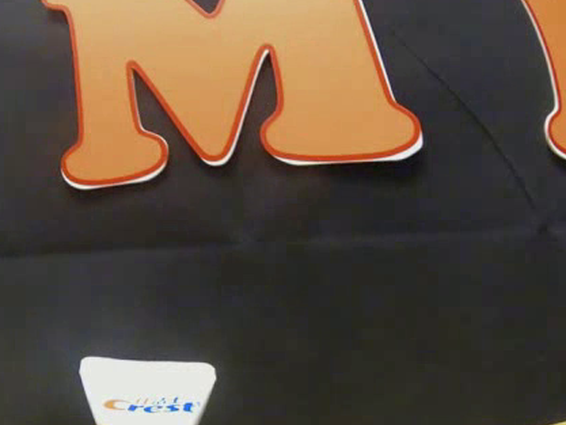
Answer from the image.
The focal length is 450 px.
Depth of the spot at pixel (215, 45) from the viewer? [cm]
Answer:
Roughly 40.2 centimeters.
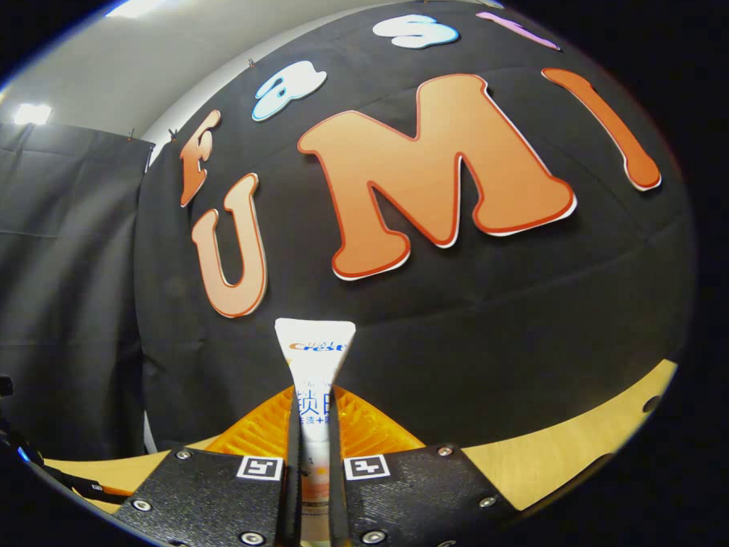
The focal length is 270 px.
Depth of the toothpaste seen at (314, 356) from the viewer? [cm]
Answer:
Roughly 14.5 centimeters.
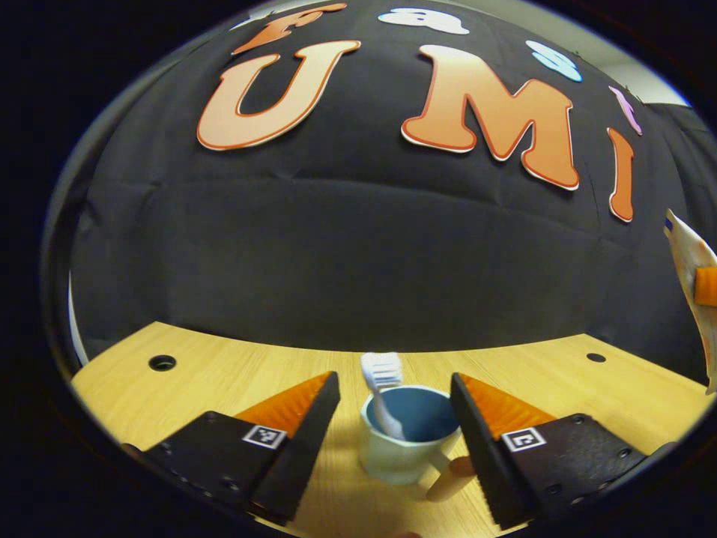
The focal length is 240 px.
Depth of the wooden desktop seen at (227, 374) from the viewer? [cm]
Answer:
Roughly 30.0 centimeters.
